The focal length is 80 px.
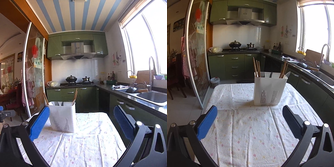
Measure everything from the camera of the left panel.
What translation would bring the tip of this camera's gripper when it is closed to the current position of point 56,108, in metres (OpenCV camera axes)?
(-0.127, 0.080, 0.217)

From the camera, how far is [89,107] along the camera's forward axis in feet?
6.745

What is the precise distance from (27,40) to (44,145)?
1.562 meters

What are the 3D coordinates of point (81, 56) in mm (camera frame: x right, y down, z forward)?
(-50, -769, 2176)

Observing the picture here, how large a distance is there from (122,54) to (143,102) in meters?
1.408

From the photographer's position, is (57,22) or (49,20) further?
(57,22)

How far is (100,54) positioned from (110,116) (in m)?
1.758

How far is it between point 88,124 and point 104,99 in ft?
3.211

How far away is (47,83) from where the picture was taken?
199.3 centimetres

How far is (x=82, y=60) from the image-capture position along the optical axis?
8.222 ft

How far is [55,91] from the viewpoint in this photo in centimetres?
193.0

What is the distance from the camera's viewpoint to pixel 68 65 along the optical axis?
8.114 ft

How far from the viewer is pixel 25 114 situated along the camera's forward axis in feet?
5.908

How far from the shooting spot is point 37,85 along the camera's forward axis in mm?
1485

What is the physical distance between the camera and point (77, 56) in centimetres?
211.7

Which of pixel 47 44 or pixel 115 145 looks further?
pixel 47 44

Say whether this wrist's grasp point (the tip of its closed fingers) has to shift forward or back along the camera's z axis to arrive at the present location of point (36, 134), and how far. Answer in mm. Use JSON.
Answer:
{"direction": "back", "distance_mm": 65}

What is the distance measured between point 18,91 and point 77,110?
158.4cm

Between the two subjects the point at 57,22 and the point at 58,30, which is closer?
the point at 57,22

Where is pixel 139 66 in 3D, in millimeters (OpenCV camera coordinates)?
(1098, -328, 1241)

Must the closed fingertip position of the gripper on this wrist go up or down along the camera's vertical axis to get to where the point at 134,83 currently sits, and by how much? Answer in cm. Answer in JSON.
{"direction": "up", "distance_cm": 4.8}

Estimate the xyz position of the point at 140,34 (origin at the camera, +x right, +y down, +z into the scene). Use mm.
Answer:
(1095, -943, 999)

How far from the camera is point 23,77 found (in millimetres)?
981

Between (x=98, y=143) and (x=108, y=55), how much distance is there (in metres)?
2.364

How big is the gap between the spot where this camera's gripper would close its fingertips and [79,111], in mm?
2051

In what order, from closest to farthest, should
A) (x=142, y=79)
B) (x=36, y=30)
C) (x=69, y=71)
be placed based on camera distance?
1. (x=142, y=79)
2. (x=36, y=30)
3. (x=69, y=71)

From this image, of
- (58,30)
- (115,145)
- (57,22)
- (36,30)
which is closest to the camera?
(115,145)
